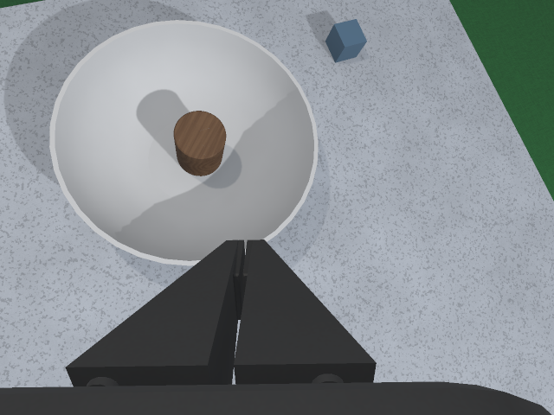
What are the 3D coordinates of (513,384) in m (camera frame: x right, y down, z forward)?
(0.208, 0.156, 0.320)

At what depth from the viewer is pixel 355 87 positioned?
35.0cm

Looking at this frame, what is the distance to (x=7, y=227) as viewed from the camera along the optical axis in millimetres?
262

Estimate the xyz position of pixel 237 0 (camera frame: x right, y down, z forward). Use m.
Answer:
(-0.037, -0.195, 0.343)

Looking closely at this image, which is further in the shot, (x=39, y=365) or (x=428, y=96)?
(x=428, y=96)

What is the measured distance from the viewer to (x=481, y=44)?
137.5cm

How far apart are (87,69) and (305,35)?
200 millimetres

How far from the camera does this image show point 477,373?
0.315 m

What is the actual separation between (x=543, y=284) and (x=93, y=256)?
0.400 m

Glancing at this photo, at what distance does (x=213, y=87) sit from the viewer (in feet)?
0.991

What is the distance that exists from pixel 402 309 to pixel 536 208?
0.183m

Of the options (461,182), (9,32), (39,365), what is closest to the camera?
(39,365)

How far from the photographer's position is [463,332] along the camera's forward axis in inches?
12.63

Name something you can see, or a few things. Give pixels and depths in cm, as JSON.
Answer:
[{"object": "bowl", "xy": [137, 148], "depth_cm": 28.8}, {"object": "cylinder", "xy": [199, 143], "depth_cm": 25.7}, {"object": "block", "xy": [345, 41], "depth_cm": 33.0}]

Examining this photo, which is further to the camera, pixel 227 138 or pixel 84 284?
pixel 227 138

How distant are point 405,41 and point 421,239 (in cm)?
20.6

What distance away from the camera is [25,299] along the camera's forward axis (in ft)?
0.838

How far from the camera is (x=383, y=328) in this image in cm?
30.6
